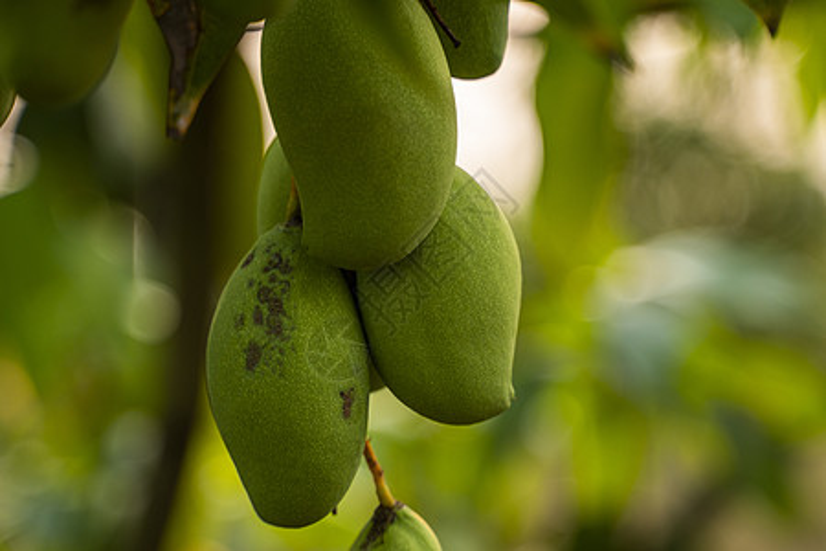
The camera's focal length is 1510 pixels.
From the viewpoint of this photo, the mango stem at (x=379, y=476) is 608 mm away.
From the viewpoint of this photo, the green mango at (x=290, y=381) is 551 mm away.
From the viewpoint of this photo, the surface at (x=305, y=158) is 543 mm away.
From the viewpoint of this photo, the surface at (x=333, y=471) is 557 mm away.
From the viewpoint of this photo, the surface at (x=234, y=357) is 558 mm away.
